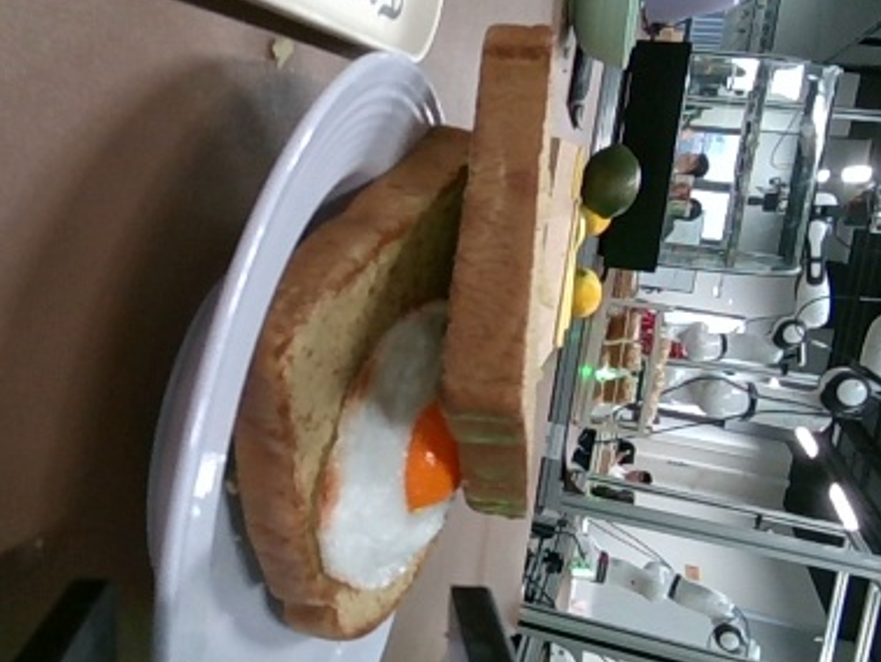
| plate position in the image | column 196, row 518 |
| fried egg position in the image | column 390, row 469 |
